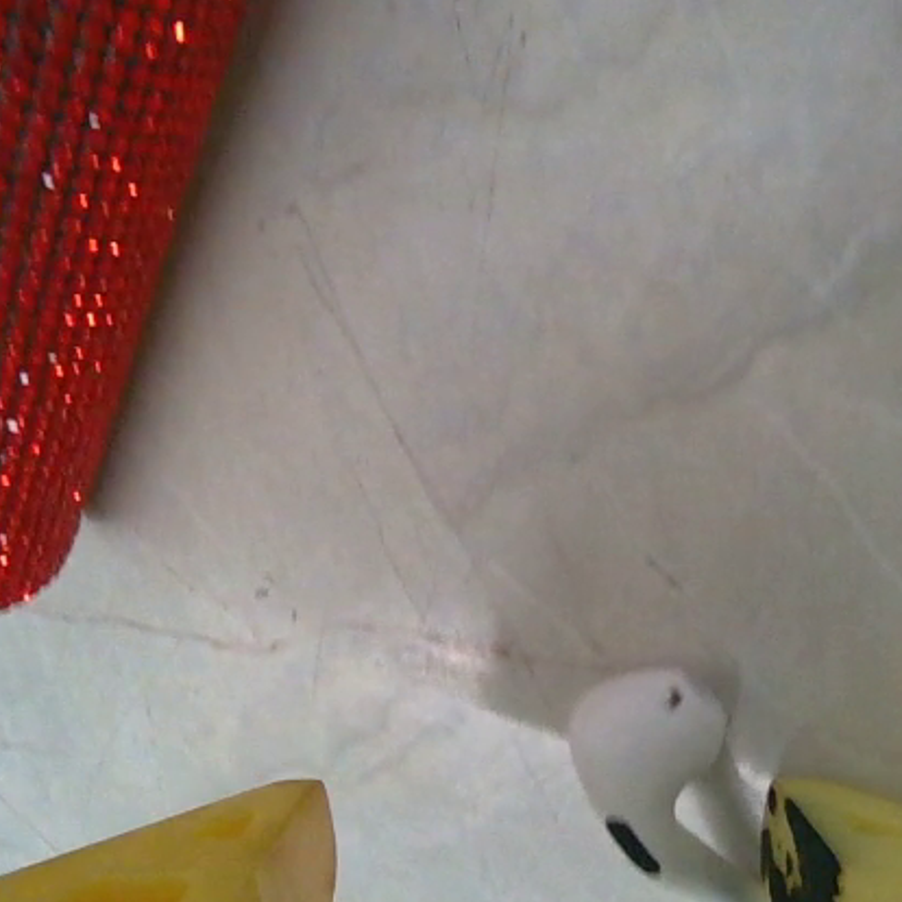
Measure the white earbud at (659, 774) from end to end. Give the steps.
Real span ≈ 2.4 cm
Endpoints: (634, 672), (689, 894)
Apparent span = sqrt((689 - 634)^2 + (894 - 672)^2) = 229 px
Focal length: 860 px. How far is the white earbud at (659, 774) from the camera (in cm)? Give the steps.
Distance = focal length * real span / apparent span = 860 * 2.4 / 229 = 9.0 cm
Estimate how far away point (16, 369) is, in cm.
9.0
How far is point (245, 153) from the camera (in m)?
0.10
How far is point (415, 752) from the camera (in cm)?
11.4
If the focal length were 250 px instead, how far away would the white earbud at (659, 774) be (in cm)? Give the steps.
Distance = focal length * real span / apparent span = 250 * 2.4 / 229 = 2.6 cm
